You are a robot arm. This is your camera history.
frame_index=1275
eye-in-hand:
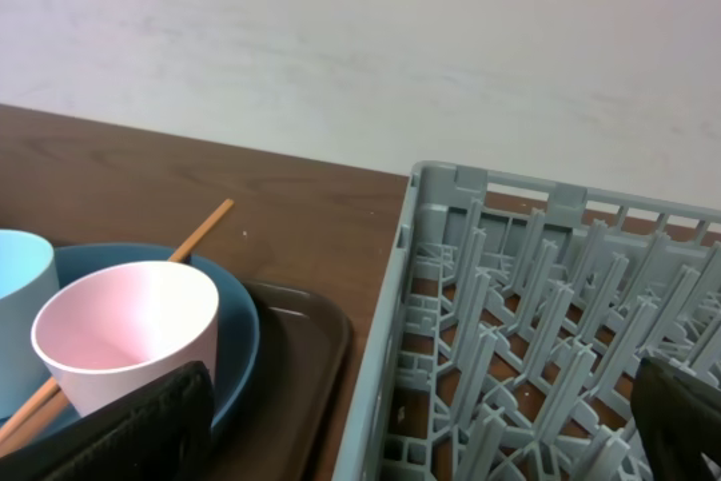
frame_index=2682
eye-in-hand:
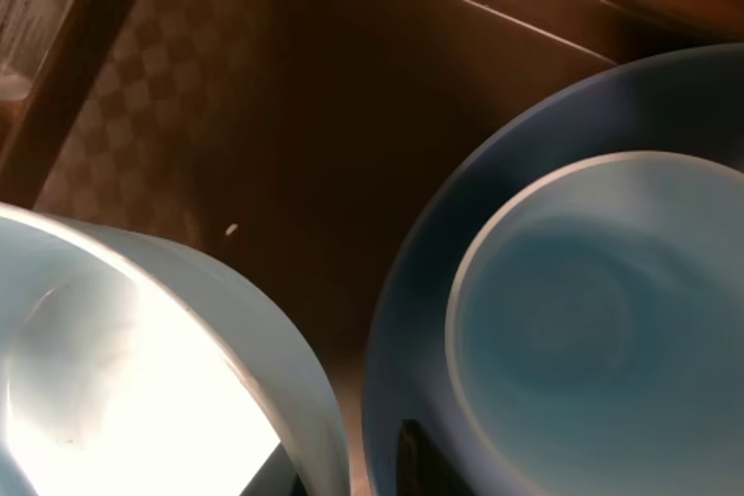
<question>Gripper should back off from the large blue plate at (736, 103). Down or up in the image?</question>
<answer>down</answer>
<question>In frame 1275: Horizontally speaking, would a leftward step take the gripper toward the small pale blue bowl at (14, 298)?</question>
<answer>Yes.</answer>
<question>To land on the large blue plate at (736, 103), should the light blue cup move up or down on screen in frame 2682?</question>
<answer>up</answer>
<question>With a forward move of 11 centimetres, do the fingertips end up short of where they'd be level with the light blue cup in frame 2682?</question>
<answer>No.</answer>
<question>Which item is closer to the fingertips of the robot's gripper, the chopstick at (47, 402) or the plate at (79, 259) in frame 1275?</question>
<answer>chopstick</answer>
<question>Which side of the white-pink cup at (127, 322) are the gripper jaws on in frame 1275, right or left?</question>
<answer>right</answer>
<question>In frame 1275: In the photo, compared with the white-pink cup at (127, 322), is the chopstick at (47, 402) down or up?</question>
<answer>down</answer>
